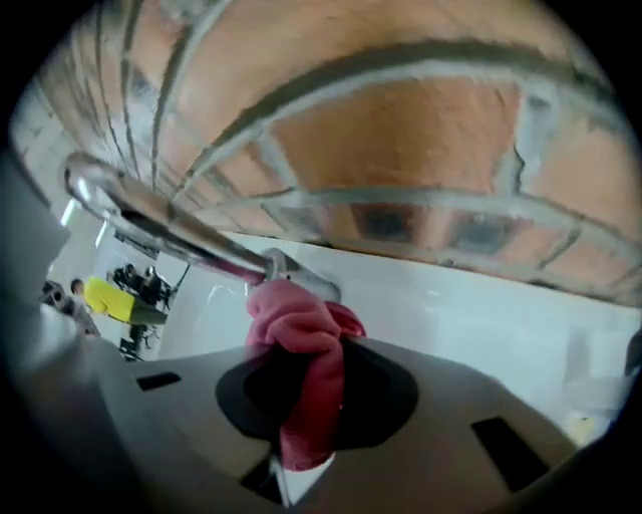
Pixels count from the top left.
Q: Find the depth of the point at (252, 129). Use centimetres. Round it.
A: 6
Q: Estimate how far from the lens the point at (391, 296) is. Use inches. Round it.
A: 5
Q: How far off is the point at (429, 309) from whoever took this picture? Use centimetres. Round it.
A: 12
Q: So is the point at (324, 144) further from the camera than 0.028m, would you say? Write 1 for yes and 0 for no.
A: 1
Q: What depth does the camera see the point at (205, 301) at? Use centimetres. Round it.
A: 34
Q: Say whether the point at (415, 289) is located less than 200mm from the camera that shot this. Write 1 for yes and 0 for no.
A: 1
